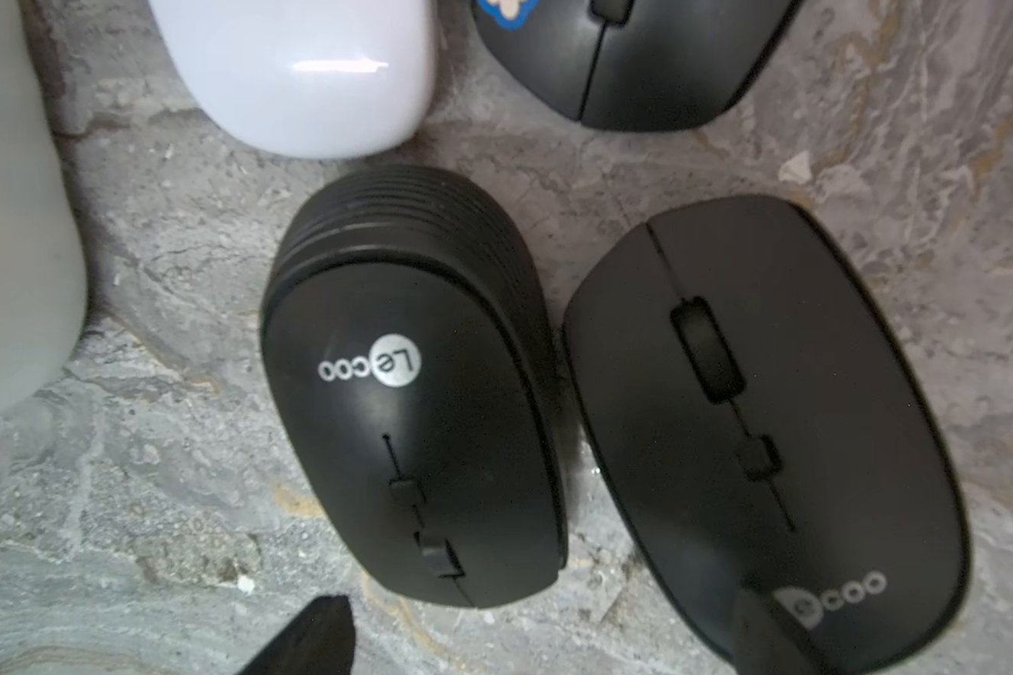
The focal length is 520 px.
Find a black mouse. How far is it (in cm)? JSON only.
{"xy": [763, 435], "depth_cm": 9.2}
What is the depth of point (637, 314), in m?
0.098
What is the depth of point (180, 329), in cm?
13.9
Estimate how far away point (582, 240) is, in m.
0.115
